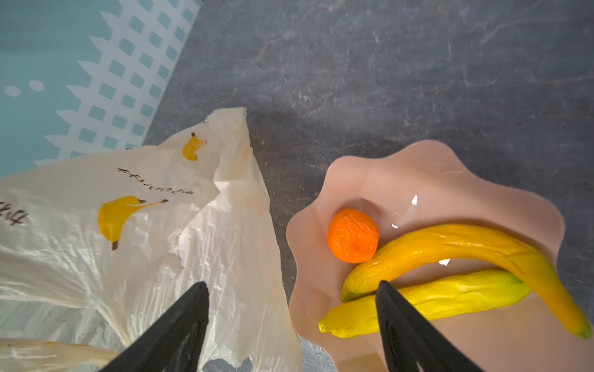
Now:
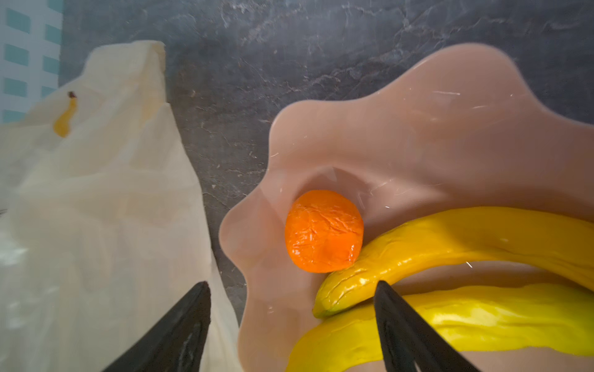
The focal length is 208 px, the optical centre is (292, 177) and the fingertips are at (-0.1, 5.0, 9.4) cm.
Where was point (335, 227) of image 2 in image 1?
[362, 229]
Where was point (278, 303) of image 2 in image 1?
[316, 287]
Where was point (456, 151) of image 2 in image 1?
[433, 193]
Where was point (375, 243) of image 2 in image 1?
[386, 246]
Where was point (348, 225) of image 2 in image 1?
[370, 229]
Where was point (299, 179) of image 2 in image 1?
[338, 201]
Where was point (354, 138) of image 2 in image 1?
[375, 180]
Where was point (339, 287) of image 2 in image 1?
[361, 275]
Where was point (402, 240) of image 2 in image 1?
[403, 243]
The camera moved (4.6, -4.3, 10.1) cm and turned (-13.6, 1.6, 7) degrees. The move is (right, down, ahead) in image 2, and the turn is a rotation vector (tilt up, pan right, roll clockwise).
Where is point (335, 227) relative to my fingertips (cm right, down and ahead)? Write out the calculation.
Same point in image 1: (362, 229)
Lens distortion: small
Without the rotation = (362, 229) rotated by (13.6, -1.6, -7) degrees = (357, 170)
Disparity in y = 170 - 227 = -57 px
Pixels from centre = 170 - 177 = -7 px
Depth = (focal length * move down - pixels from centre * move ahead) / disparity = (208 * (-4.3) - (-7) * 10.1) / (-57) = (-894.4 - (-70.7)) / (-57) = -823.7 / (-57) = 14.5 cm
Right of the camera ≈ 3.0 cm
Down from the camera ≈ 3.2 cm
Offset = (right, down, depth) - fingertips = (3.0, 3.2, 14.5) - (-0.1, 5.0, 9.4) = (3.1, -1.8, 5.1) cm
Between the fingers? no
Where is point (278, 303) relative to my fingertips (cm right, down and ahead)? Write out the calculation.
Same point in image 1: (316, 287)
Lens distortion: small
Without the rotation = (316, 287) rotated by (13.6, -1.6, -7) degrees = (317, 227)
Disparity in y = 227 - 303 = -76 px
Pixels from centre = 227 - 177 = 50 px
Depth = (focal length * move down - pixels from centre * move ahead) / disparity = (208 * (-4.3) - 50 * 10.1) / (-76) = (-894.4 - 505) / (-76) = -1399.4 / (-76) = 18.4 cm
Right of the camera ≈ -1.2 cm
Down from the camera ≈ 10.4 cm
Offset = (right, down, depth) - fingertips = (-1.2, 10.4, 18.4) - (-0.1, 5.0, 9.4) = (-1.1, 5.4, 9.0) cm
Between the fingers? no
